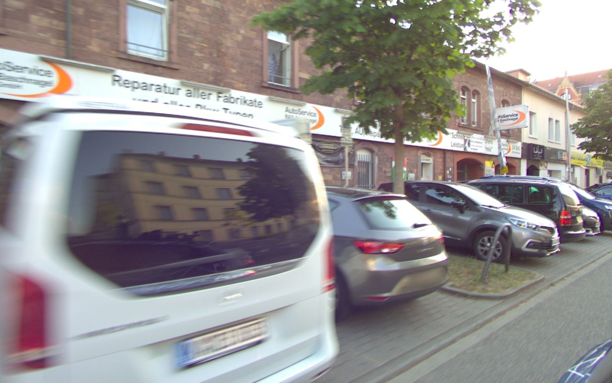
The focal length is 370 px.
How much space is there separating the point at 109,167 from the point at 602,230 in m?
13.4

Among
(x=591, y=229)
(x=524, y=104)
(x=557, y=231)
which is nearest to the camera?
(x=557, y=231)

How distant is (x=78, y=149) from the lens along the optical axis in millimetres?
1505

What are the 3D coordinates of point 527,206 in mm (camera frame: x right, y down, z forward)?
(4557, 288, 8108)

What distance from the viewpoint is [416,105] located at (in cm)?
679

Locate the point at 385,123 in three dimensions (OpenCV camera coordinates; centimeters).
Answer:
(147, -123, 710)

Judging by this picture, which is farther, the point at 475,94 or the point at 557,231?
the point at 475,94

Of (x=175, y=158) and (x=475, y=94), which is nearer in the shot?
(x=175, y=158)

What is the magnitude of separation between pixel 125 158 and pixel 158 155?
138 millimetres

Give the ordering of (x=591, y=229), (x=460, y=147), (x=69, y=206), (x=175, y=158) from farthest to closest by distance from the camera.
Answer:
(x=460, y=147)
(x=591, y=229)
(x=175, y=158)
(x=69, y=206)

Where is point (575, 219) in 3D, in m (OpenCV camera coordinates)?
(6.02, 0.61, 8.89)

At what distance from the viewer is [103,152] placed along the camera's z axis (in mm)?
1508

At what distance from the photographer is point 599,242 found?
35.2 ft

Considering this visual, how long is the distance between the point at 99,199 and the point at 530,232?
7.64m

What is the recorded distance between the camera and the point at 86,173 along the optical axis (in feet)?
4.81

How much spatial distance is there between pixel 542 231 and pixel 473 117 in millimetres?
15537

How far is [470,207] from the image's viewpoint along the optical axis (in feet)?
26.0

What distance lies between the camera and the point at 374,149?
51.8 ft

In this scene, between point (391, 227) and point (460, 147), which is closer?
point (391, 227)

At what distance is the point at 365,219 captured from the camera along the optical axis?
4.03m

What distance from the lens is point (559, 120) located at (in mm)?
29993

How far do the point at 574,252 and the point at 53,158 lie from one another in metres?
10.4

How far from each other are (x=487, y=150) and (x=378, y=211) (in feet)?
64.7
